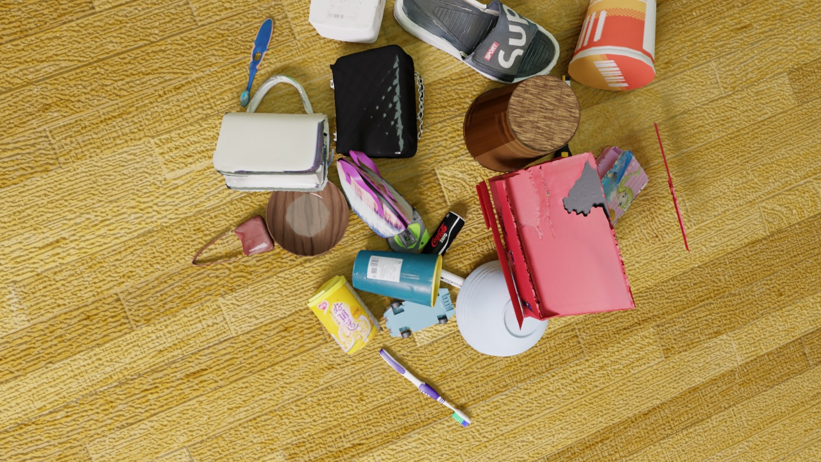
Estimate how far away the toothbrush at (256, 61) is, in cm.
85.5
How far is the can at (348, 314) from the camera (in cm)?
86.6
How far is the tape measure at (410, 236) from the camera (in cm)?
89.0
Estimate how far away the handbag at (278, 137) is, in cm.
83.7
